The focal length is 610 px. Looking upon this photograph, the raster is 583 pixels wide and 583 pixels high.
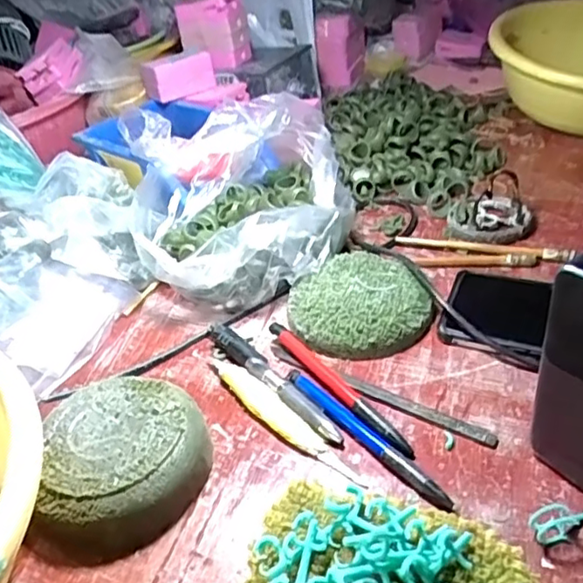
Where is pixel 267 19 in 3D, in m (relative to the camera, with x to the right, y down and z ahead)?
(-0.035, -0.399, 0.897)

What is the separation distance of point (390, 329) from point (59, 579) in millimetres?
249

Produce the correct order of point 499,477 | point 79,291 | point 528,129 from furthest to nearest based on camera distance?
point 528,129
point 79,291
point 499,477

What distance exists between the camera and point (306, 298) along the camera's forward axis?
457 mm

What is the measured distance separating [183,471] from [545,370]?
7.88 inches

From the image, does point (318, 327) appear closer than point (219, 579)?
No

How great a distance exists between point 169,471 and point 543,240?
0.360 m

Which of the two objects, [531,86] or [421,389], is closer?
[421,389]

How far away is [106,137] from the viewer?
0.618 metres

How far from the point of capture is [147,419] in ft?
1.175

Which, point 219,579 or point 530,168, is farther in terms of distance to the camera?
point 530,168

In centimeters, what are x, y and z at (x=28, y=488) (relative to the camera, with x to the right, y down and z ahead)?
(-11.9, 8.9, 27.7)

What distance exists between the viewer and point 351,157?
2.097ft

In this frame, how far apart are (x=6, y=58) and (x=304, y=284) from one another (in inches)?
18.49

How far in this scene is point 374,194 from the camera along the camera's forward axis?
60.4cm

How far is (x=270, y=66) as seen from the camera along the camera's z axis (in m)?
0.703

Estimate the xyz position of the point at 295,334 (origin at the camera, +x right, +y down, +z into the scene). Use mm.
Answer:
(3, 32, 448)

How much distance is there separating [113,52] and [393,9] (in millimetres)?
540

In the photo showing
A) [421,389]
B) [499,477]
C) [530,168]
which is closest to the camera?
[499,477]

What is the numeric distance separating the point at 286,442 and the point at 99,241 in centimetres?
25.2

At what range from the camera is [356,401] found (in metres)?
0.386

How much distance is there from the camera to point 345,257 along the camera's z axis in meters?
0.491

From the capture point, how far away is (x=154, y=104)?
2.256 ft
